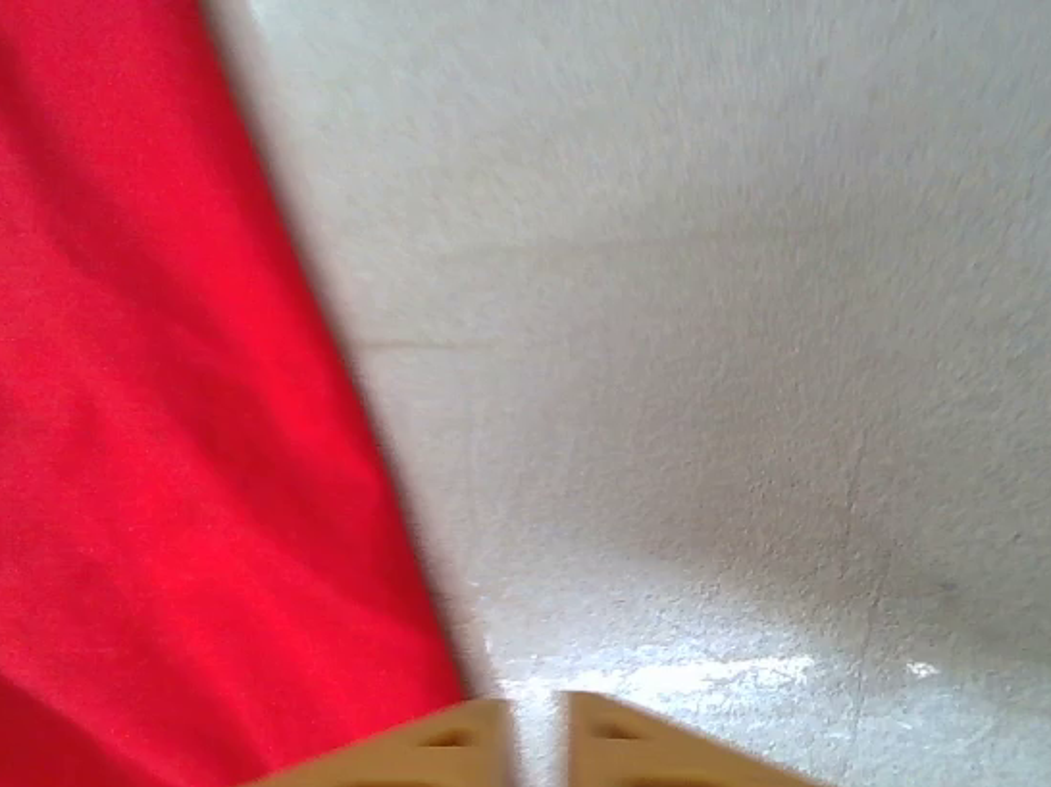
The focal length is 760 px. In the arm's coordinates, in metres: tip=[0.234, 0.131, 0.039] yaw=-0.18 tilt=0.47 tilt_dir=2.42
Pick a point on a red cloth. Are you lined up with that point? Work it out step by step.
Red cloth: pixel (176, 605)
Where the gripper would land: (614, 631)
Gap right in the image ≈ -0.098 m
Gap up in the image ≈ -0.013 m (measured parallel to the ground, though from here the point appears above the landing spot)
Image right, in the arm's axes = (cos(yaw), sin(yaw)) = (cos(-0.18), sin(-0.18)) = (0.984, -0.179)
Image up, in the arm's axes = (-sin(yaw), cos(yaw)) = (0.179, 0.984)
Move = gap right × image right + gap up × image up = -0.098 × (0.984, -0.179) + (-0.013) × (0.179, 0.984) = (-0.099, 0.005) m
Goal = tip + move = (0.234, 0.131) + (-0.099, 0.005) = (0.135, 0.136) m
Length of the move = √((-0.099)² + 0.005²) = 0.099 m
Lined up (within 0.02 m)? 0.099 ≥ 0.02, so no
